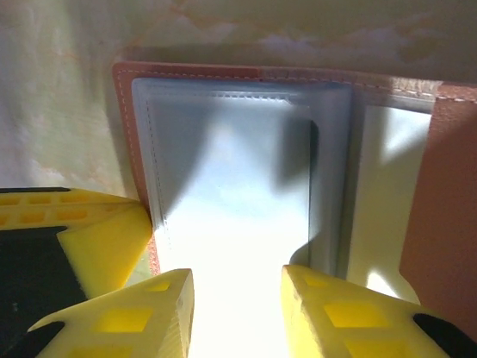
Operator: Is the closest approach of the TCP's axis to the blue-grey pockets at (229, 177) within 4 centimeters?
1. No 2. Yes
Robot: 2
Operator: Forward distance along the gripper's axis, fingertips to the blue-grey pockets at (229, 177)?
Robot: 1.2 centimeters
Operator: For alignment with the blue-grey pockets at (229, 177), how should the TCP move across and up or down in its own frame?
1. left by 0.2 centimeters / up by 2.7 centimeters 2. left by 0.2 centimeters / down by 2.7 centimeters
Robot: 1
